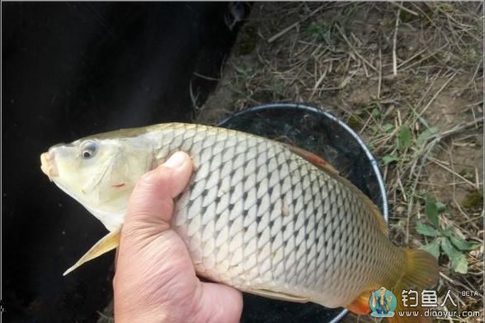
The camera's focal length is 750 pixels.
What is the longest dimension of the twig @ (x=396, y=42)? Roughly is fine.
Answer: About 10 centimeters.
